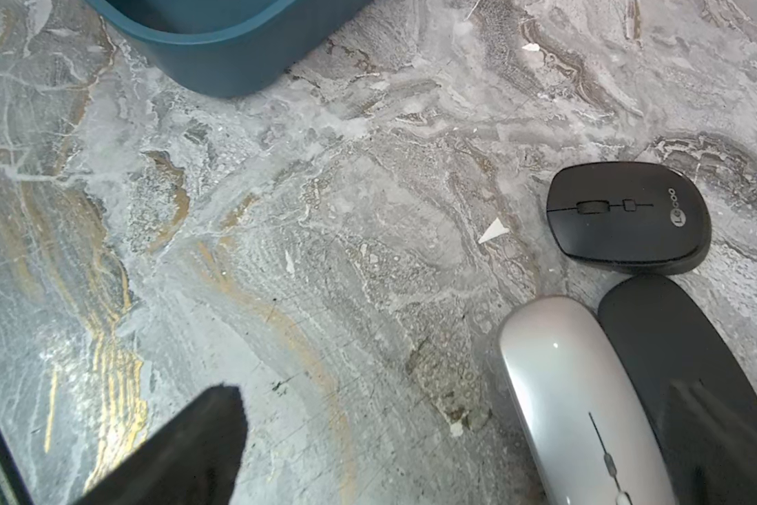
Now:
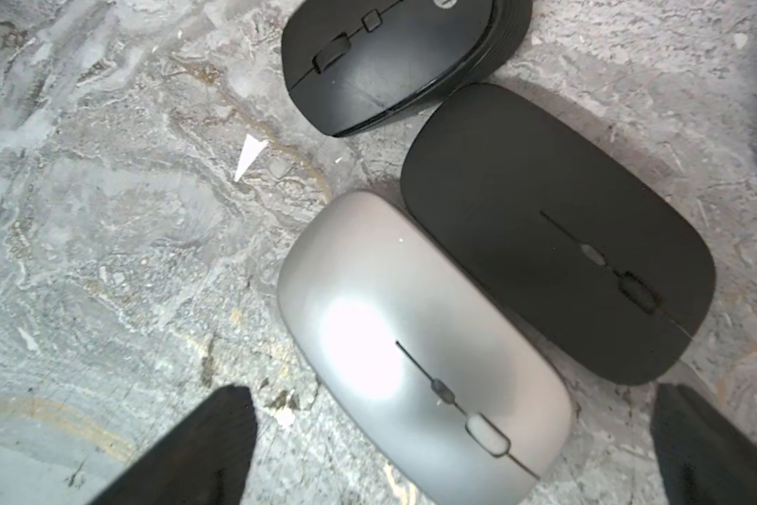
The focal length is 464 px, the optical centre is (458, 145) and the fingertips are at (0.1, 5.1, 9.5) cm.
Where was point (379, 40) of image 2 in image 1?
[627, 218]
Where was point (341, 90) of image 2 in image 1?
[590, 232]
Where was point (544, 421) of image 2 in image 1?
out of view
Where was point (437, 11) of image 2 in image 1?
[670, 224]
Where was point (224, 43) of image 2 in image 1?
[501, 153]
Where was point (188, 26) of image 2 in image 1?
[482, 129]
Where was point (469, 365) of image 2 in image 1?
[630, 457]
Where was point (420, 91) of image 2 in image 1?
[636, 262]
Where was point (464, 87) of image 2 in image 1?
[656, 275]
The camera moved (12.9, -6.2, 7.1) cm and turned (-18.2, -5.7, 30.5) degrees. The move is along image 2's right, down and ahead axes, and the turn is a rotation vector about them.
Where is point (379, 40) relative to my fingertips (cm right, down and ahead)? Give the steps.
In image 1: (627, 218)
Lens distortion: small
Without the rotation = (627, 218) rotated by (18.2, 5.7, -30.5) degrees = (661, -41)
Shift in x = 661 − 379 = 282 px
Pixels from centre = 661 − 458 = 203 px
Depth = (focal length × move right − pixels from centre × move ahead) ÷ shift = (464 × 12.9 − 203 × 7.1) ÷ 282 = (5985.6 − 1441.3) ÷ 282 = 4544.3 ÷ 282 = 16.1 cm
Right of the camera ≈ -2.7 cm
Down from the camera ≈ -3.4 cm
Offset = (right, down, depth) − fingertips = (-2.7, -3.4, 16.1) − (0.1, 5.1, 9.5) = (-2.8, -8.5, 6.6) cm
Is that point where the fingertips would close? no
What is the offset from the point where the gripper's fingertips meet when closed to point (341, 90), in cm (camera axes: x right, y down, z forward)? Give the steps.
In image 1: (590, 232)
Lens distortion: small
Without the rotation = (590, 232) rotated by (18.2, 5.7, -30.5) degrees = (630, -6)
Shift in x = 630 − 341 = 289 px
Pixels from centre = 630 − 458 = 172 px
Depth = (focal length × move right − pixels from centre × move ahead) ÷ shift = (464 × 12.9 − 172 × 7.1) ÷ 289 = (5985.6 − 1221.2) ÷ 289 = 4764.4 ÷ 289 = 16.5 cm
Right of the camera ≈ -4.1 cm
Down from the camera ≈ -1.8 cm
Offset = (right, down, depth) − fingertips = (-4.1, -1.8, 16.5) − (0.1, 5.1, 9.5) = (-4.2, -6.9, 7.0) cm
Is that point where the fingertips would close? no
